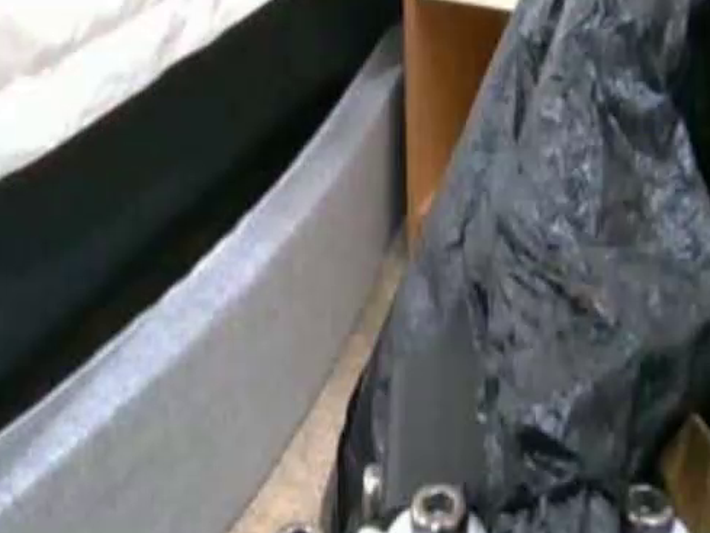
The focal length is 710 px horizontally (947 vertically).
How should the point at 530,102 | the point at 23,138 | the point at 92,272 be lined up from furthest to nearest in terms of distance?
1. the point at 92,272
2. the point at 23,138
3. the point at 530,102

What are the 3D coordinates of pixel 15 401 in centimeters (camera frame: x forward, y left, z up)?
(50.5, 23.1, -7.1)

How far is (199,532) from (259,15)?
1.135ft

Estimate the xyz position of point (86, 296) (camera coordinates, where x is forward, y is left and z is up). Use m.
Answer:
(0.532, 0.192, -0.018)

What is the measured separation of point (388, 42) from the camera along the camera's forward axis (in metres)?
0.877

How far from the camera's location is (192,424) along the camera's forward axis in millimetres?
587

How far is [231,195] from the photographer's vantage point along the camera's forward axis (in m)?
0.647

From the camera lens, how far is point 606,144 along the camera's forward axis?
0.397 ft

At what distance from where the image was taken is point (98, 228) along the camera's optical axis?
0.530m

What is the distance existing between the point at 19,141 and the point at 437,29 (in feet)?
1.697

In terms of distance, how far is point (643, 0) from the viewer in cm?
12.9

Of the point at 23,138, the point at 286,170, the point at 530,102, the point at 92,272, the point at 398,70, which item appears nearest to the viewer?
the point at 530,102

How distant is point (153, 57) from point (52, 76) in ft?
0.279

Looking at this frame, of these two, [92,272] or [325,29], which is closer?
[92,272]

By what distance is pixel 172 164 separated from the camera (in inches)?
22.76

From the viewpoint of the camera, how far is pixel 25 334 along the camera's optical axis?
0.500m

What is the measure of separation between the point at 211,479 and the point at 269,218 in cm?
18.3

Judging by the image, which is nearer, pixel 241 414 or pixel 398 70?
pixel 241 414

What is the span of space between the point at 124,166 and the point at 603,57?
46.3 centimetres

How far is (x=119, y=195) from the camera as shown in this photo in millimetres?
540

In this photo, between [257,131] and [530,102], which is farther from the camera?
[257,131]

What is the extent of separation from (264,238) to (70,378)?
7.51 inches

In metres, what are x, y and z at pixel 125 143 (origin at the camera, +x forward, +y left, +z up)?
(0.539, 0.164, 0.066)
